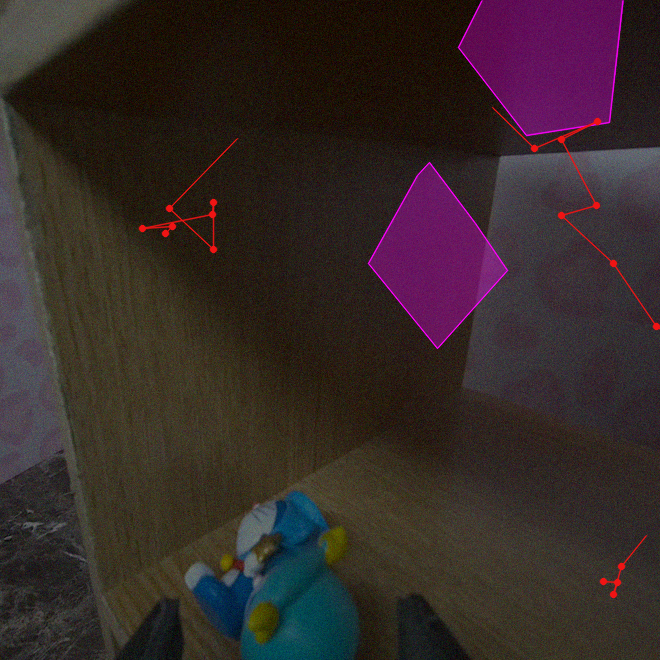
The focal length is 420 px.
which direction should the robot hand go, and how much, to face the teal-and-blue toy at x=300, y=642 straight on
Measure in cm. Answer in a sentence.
To center the teal-and-blue toy at x=300, y=642 on the tool axis, the gripper moves 0.2 cm to the right and 0.6 cm down.
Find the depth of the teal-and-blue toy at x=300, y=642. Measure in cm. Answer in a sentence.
The estimated depth of the teal-and-blue toy at x=300, y=642 from the camera is 9.8 cm.
